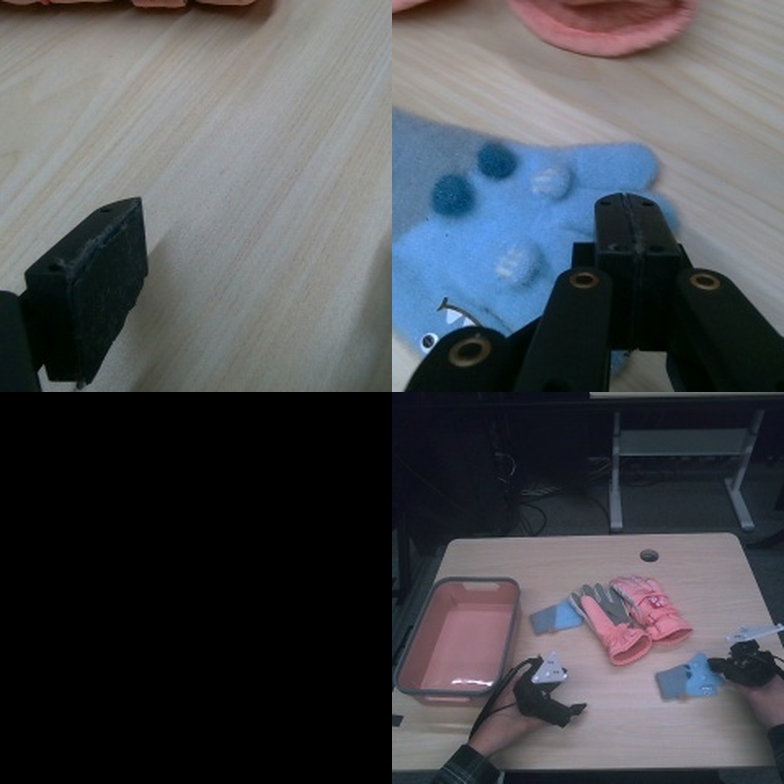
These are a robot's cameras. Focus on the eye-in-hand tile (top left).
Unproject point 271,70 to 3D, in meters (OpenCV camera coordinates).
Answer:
(0.031, -0.050, 0.140)

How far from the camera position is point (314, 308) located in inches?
3.76

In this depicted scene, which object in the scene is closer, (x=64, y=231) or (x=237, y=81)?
(x=64, y=231)

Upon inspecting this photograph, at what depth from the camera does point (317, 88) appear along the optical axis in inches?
5.23

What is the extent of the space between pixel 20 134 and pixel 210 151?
2.72 inches

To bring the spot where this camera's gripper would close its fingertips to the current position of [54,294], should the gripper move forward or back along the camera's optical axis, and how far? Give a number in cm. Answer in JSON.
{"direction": "back", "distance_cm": 4.6}

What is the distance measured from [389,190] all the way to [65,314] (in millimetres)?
99

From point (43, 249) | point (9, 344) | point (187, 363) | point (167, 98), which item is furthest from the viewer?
point (167, 98)

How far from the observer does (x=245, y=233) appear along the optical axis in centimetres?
10.9

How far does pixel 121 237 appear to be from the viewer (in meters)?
0.080

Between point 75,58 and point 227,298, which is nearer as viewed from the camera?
point 227,298

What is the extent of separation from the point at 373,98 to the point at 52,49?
0.133 meters

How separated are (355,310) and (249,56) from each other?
106 mm

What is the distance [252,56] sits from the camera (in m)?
0.145

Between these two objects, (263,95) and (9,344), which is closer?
(9,344)

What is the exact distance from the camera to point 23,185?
0.421 feet

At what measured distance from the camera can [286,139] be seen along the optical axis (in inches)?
4.86

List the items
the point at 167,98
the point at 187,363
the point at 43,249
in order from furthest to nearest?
the point at 167,98 → the point at 43,249 → the point at 187,363

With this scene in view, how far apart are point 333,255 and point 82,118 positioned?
10.2 centimetres

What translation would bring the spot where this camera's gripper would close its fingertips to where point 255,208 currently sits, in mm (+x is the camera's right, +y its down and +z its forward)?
(-9, -4, 2)

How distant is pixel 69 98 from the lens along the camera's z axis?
145 mm

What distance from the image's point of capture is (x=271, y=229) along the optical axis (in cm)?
10.8

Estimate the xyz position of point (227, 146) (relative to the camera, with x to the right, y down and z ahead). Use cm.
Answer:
(1.2, -1.8, 12.5)

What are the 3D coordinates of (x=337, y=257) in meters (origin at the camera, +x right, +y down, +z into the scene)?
(0.042, 0.018, 0.101)

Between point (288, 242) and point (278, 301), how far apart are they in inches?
0.71

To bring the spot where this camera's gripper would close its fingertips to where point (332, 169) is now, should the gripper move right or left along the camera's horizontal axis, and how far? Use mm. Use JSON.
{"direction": "right", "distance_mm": 18}

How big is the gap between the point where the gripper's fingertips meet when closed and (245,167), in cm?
2.3
